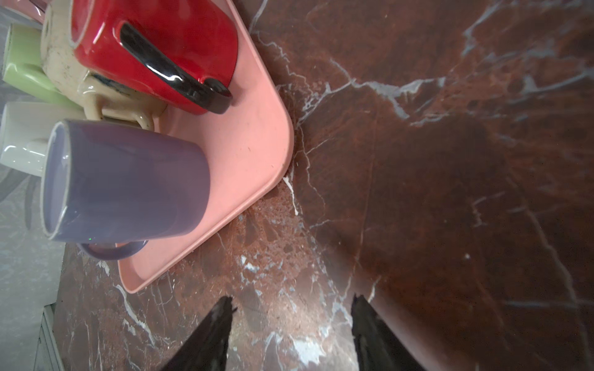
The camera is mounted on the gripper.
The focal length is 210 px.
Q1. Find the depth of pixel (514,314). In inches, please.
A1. 3.2 inches

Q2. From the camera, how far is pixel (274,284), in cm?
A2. 14.2 centimetres

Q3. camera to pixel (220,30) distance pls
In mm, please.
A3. 158 millimetres

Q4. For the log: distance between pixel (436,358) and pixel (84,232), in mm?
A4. 204 millimetres

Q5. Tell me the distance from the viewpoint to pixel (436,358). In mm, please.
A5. 94 millimetres

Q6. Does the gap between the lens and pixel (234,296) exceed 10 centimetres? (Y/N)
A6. Y

